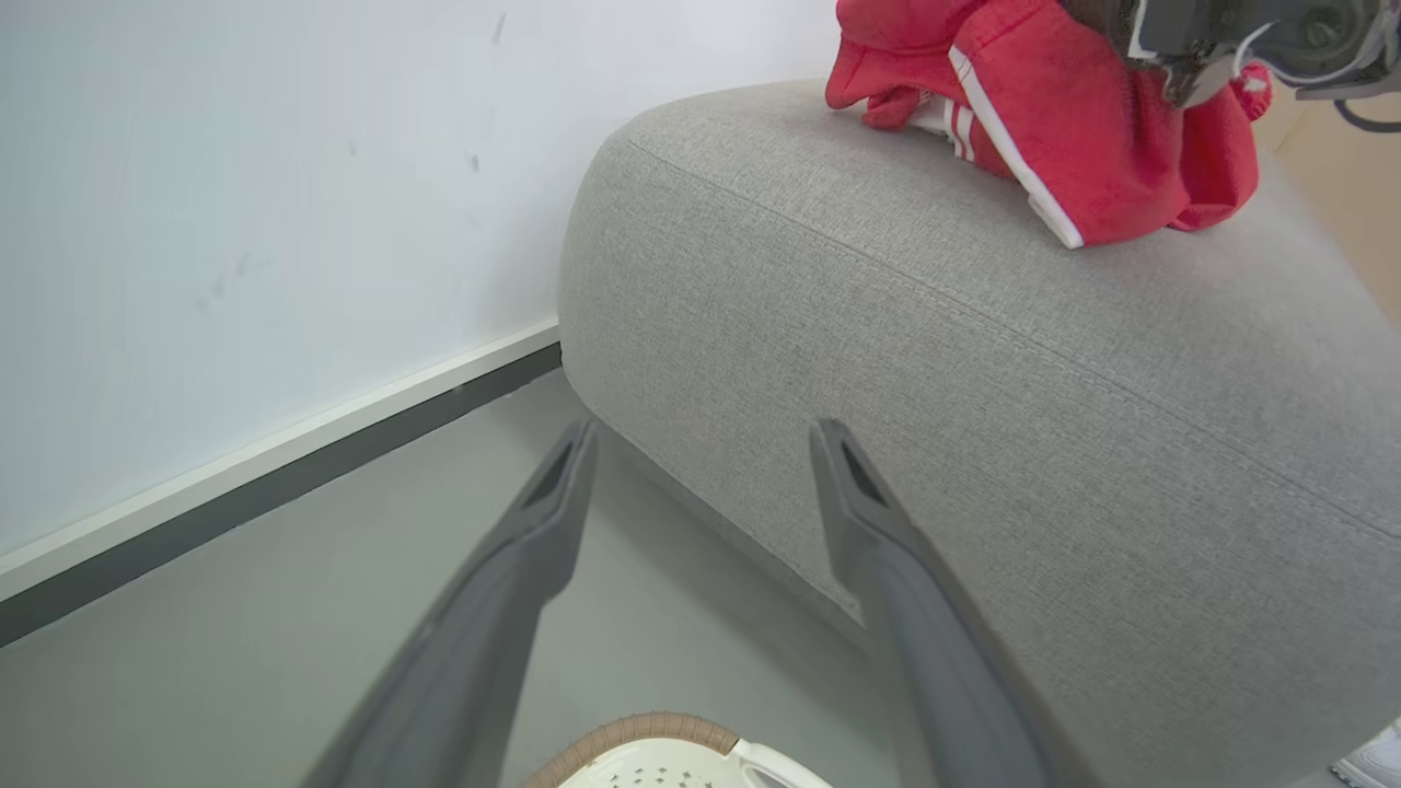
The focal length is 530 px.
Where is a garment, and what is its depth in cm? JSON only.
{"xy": [1131, 165], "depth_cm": 25.2}
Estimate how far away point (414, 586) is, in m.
0.425
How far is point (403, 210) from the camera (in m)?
0.405
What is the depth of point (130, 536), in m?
0.356
